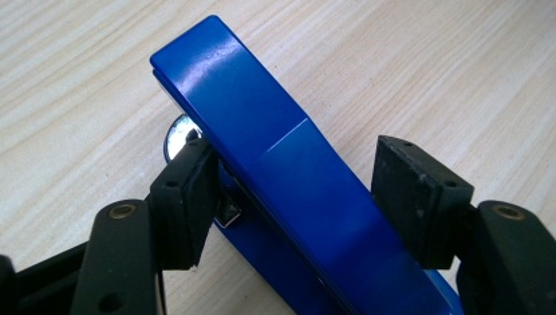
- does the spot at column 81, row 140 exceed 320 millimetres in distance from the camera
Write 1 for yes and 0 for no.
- 0
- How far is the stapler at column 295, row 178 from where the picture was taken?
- 77 millimetres.
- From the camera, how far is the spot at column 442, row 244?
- 69 millimetres.
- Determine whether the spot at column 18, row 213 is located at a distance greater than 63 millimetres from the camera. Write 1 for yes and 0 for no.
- 1
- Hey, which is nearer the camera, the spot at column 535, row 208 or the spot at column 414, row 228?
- The spot at column 414, row 228.
